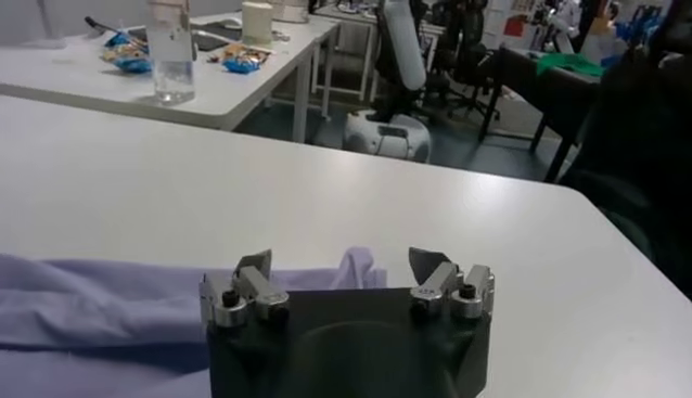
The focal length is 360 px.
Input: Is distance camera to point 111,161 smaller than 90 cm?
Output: Yes.
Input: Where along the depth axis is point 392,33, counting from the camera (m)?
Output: Close to 1.988 m.
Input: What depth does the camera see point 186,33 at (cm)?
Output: Roughly 61.7 cm from the viewpoint.
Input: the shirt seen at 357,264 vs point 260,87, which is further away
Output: Probably point 260,87.
